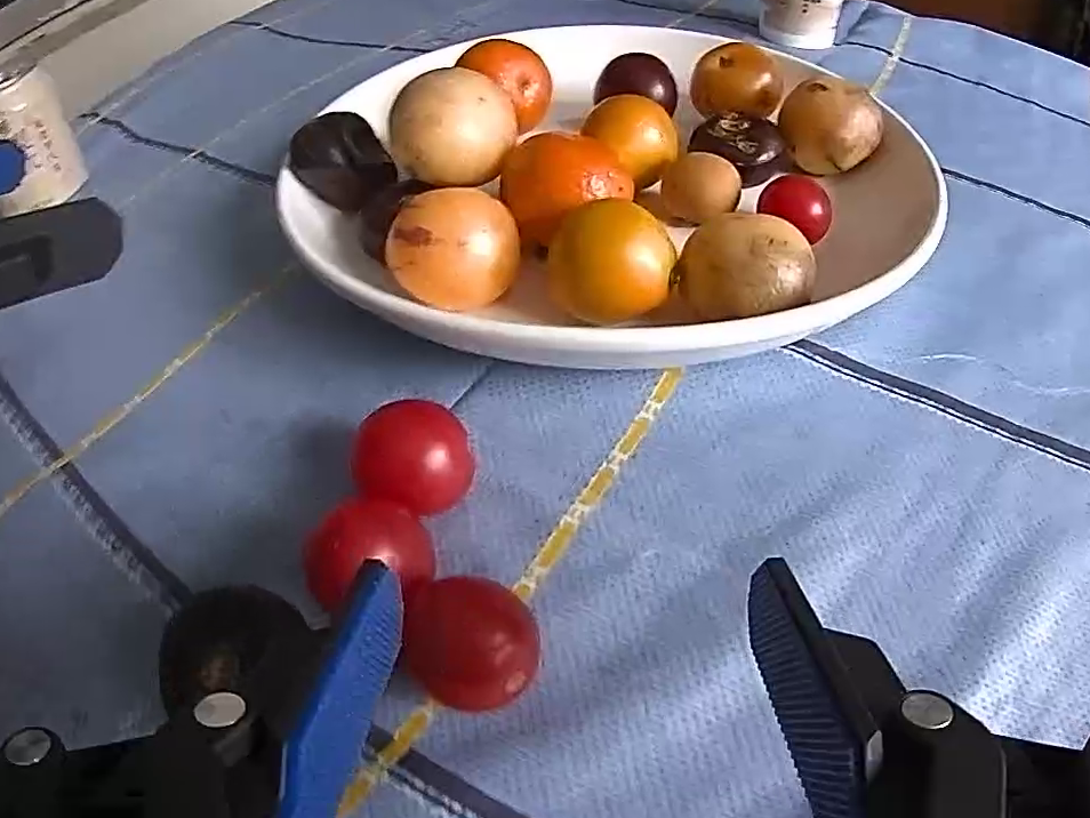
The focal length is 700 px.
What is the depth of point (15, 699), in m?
0.135
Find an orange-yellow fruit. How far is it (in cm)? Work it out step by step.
Position in the image: (608, 256)
Edge pixels: (547, 261), (674, 261)
Span in the image = 674 - 547 = 127 px
True span: about 3.6 cm
Depth = focal length * true span / span in the image = 700 * 3.6 / 127 = 19.8 cm
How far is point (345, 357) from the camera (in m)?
0.224
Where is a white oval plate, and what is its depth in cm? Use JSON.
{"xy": [894, 200], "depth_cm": 24.3}
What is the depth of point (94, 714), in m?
0.136
